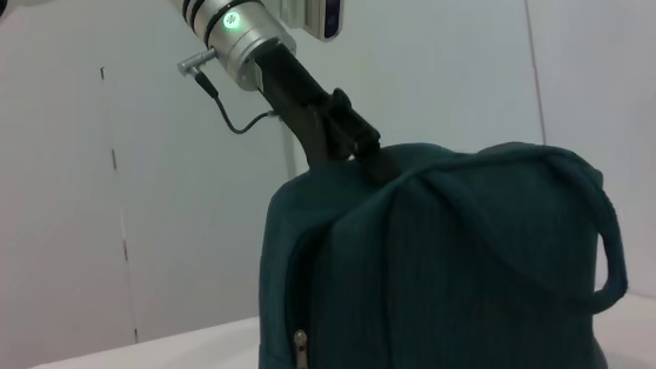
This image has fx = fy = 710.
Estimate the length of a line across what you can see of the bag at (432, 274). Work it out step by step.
Real span ≈ 19.9 cm
Edges: (260, 274), (626, 274)
Span in the image = 626 - 260 = 366 px
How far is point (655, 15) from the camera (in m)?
0.623
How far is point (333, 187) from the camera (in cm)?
38.0
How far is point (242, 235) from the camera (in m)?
1.436
